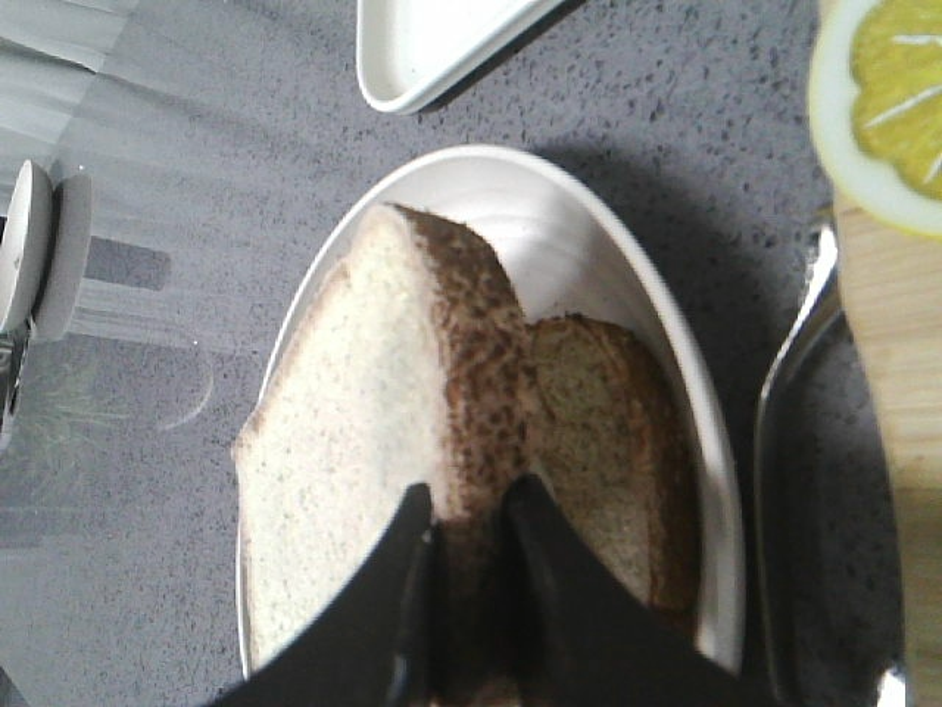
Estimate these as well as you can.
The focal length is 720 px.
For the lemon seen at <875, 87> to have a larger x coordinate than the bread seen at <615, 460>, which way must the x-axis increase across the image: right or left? right
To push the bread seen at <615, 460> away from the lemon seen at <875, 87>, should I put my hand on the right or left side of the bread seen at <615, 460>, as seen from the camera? right
